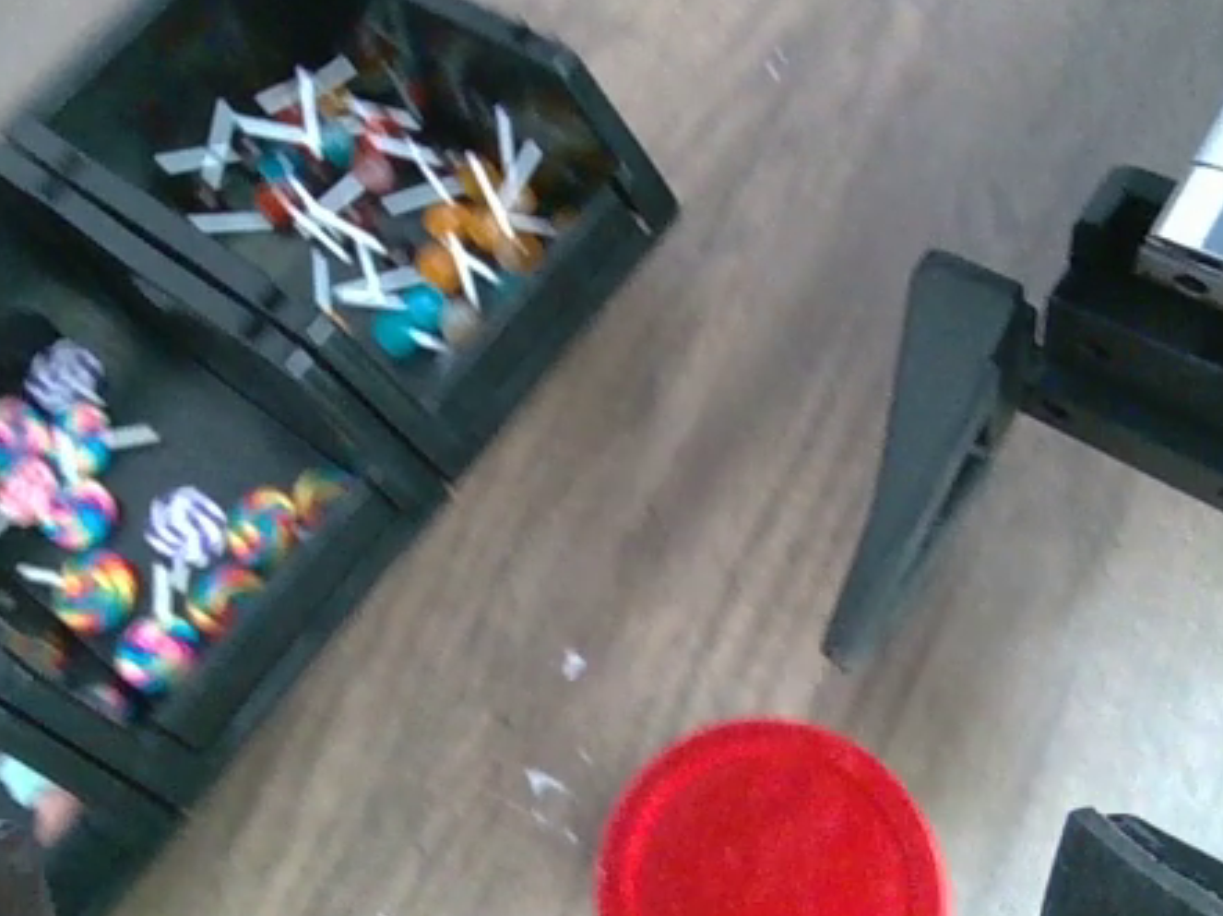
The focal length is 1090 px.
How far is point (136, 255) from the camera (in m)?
0.315
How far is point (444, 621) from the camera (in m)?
0.347
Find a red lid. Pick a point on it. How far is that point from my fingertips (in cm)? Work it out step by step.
Where the fingertips would meet: pixel (549, 886), depth ~ 9.5 cm
Red lid: pixel (770, 898), depth ~ 19.3 cm
Ahead = object depth - fingertip depth = 19.3 - 9.5 = 9.8 cm
Right of the fingertips ~ 4.0 cm
Down from the fingertips ~ 3.8 cm
Distance = sqrt(ahead**2 + right**2 + down**2) = sqrt(9.8**2 + 4.0**2 + 3.8**2) = 11.2 cm
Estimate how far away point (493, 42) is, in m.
0.326
